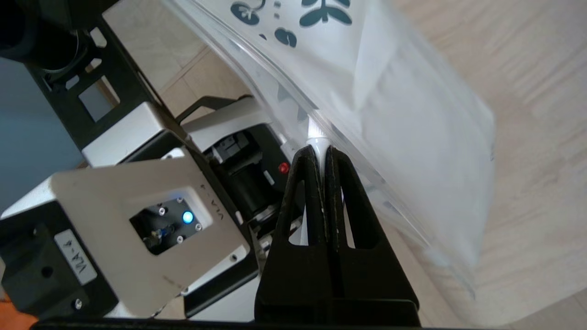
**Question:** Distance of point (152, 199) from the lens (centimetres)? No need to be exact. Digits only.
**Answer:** 33

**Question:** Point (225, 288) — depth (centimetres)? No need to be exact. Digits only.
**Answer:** 47

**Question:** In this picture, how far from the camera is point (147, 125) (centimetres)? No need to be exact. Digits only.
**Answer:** 47

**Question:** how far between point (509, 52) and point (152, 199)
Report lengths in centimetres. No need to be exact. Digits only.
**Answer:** 36

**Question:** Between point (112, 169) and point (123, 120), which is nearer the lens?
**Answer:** point (112, 169)

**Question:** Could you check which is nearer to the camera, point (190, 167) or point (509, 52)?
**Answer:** point (509, 52)

